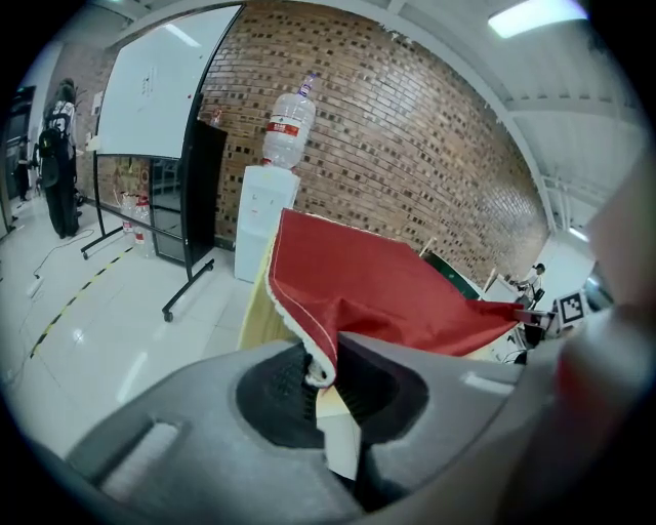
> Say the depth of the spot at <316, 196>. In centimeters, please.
122.1 cm from the camera.
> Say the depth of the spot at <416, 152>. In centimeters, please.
105.8 cm from the camera.
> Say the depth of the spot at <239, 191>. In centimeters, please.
113.6 cm from the camera.
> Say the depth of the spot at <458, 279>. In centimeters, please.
113.8 cm from the camera.
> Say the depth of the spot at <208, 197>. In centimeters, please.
101.8 cm from the camera.
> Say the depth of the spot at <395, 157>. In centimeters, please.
108.3 cm from the camera.
